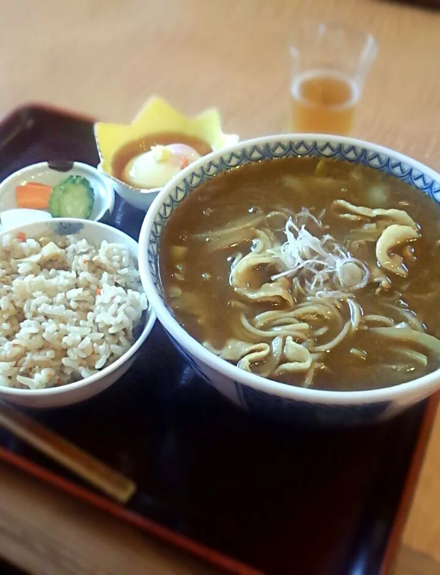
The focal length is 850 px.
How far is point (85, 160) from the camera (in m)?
0.661
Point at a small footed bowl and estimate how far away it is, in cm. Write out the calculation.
Position in the image: (150, 126)
Opposite edges: (98, 165), (219, 114)
Apparent size = √((219 − 98)² + (165 − 114)²) = 131 px
True size ≈ 10.1 cm
Depth = focal length × true size ÷ apparent size = 850 × 10.1 ÷ 131 = 65.5 cm
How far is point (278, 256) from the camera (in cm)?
51.9
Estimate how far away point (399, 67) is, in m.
0.777
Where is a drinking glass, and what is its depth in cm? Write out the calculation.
Position in the image: (328, 76)
Opposite edges: (315, 131), (340, 26)
Apparent size = √((340 − 315)² + (131 − 26)²) = 108 px
True size ≈ 8.9 cm
Depth = focal length × true size ÷ apparent size = 850 × 8.9 ÷ 108 = 70.0 cm
